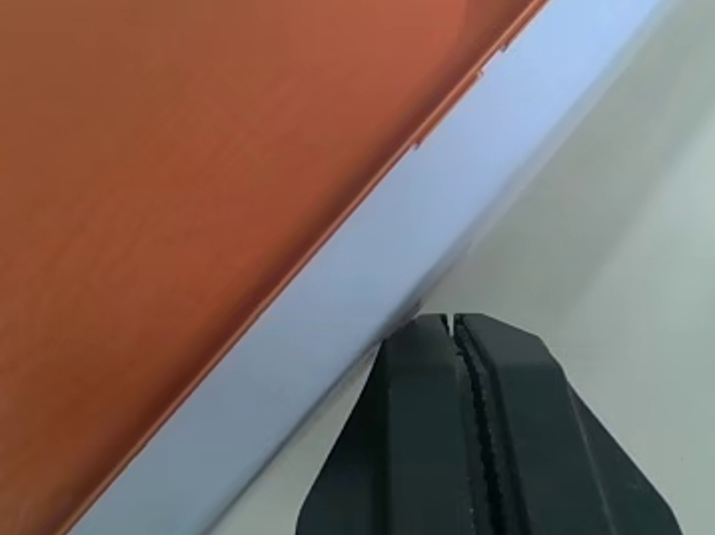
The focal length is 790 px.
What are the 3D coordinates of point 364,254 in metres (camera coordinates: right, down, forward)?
(0.001, -0.001, 0.080)

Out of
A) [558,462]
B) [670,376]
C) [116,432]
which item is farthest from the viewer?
[670,376]

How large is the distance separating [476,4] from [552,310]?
0.05m

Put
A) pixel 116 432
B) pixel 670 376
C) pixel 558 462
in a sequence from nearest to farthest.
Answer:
pixel 558 462
pixel 116 432
pixel 670 376

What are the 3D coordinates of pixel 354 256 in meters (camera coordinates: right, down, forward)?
(0.000, -0.001, 0.081)

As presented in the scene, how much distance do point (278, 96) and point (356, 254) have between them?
0.099 feet

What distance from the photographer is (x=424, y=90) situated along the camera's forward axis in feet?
0.33

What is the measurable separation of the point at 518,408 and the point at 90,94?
0.211ft

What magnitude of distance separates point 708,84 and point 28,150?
0.11m

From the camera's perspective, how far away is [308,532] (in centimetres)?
6.5

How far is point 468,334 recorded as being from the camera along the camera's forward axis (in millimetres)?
87

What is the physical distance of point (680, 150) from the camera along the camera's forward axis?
0.453 feet

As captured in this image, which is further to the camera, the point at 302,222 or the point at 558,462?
the point at 302,222

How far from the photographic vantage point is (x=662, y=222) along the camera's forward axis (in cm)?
13.6

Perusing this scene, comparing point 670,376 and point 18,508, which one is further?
point 670,376

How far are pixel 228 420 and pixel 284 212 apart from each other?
1.15 inches

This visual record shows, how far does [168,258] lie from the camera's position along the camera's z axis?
9.5 cm

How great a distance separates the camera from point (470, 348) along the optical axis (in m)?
0.08

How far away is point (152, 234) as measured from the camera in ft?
0.31

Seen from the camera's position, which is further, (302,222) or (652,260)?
(652,260)

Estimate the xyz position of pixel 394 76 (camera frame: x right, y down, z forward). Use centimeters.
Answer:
(0.5, -2.4, 10.1)

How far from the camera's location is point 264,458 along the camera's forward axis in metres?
0.08
